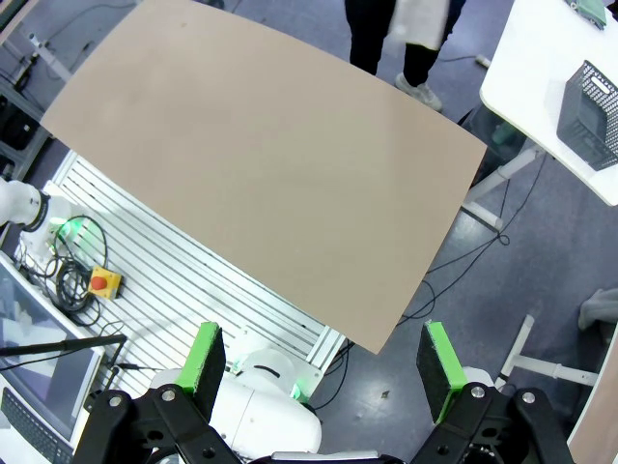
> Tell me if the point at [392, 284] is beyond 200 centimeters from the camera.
No.
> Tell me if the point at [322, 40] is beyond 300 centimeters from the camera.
No.
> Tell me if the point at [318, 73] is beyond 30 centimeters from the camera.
Yes.
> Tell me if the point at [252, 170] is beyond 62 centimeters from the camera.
Yes.
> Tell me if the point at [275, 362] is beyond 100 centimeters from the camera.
No.
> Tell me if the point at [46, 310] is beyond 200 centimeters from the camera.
No.
